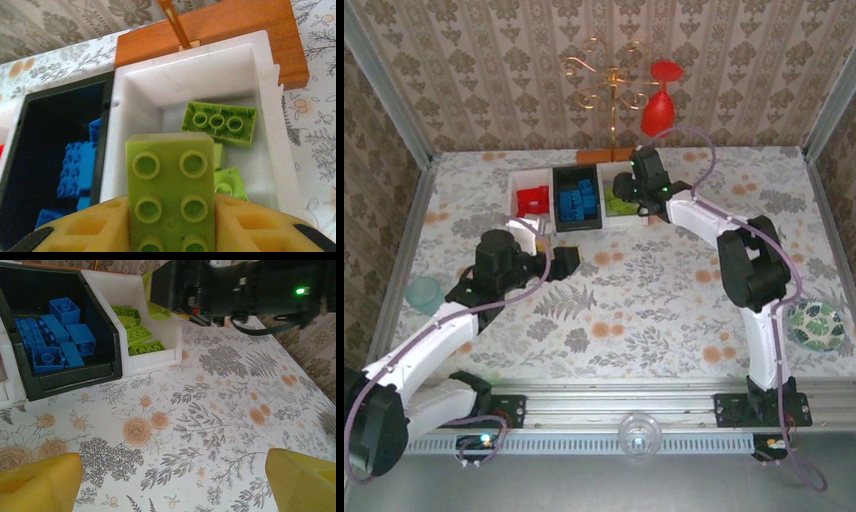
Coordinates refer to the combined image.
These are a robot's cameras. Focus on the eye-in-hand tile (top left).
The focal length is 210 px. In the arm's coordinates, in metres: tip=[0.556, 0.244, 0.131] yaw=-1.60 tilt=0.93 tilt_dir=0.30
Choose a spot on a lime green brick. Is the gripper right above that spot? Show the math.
Lime green brick: pixel (171, 189)
Going straight down, the gripper lands at: (172, 204)
Error right in the image ≈ 0.009 m
Error up in the image ≈ 0.004 m
Image right, in the arm's axes = (cos(yaw), sin(yaw)) = (cos(-1.60), sin(-1.60)) = (-0.029, -1.000)
Image up, in the arm's axes = (-sin(yaw), cos(yaw)) = (1.000, -0.029)
Move = error right × image right + error up × image up = 0.009 × (-0.029, -1.000) + 0.004 × (1.000, -0.029) = (0.004, -0.009) m
Goal = tip + move = (0.556, 0.244) + (0.004, -0.009) = (0.560, 0.235) m
Distance to move = √(0.004² + (-0.009)²) = 0.010 m
Lined up (within 0.02 m)? 0.010 < 0.02, so yes
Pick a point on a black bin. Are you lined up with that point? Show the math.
Black bin: pixel (52, 110)
Going straight down, the gripper lands at: (172, 204)
Error right in the image ≈ -0.159 m
Error up in the image ≈ 0.105 m
Image right, in the arm's axes = (cos(yaw), sin(yaw)) = (cos(-1.60), sin(-1.60)) = (-0.029, -1.000)
Image up, in the arm's axes = (-sin(yaw), cos(yaw)) = (1.000, -0.029)
Move = error right × image right + error up × image up = -0.159 × (-0.029, -1.000) + 0.105 × (1.000, -0.029) = (0.110, 0.156) m
Goal = tip + move = (0.556, 0.244) + (0.110, 0.156) = (0.666, 0.400) m
Distance to move = √(0.110² + 0.156²) = 0.191 m
Lined up (within 0.02 m)? 0.191 ≥ 0.02, so no
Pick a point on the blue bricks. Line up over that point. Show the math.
Blue bricks: pixel (79, 163)
Going straight down, the gripper lands at: (172, 204)
Error right in the image ≈ -0.145 m
Error up in the image ≈ 0.052 m
Image right, in the arm's axes = (cos(yaw), sin(yaw)) = (cos(-1.60), sin(-1.60)) = (-0.029, -1.000)
Image up, in the arm's axes = (-sin(yaw), cos(yaw)) = (1.000, -0.029)
Move = error right × image right + error up × image up = -0.145 × (-0.029, -1.000) + 0.052 × (1.000, -0.029) = (0.056, 0.143) m
Goal = tip + move = (0.556, 0.244) + (0.056, 0.143) = (0.612, 0.387) m
Distance to move = √(0.056² + 0.143²) = 0.154 m
Lined up to begin with (within 0.02 m)? 0.154 ≥ 0.02, so no
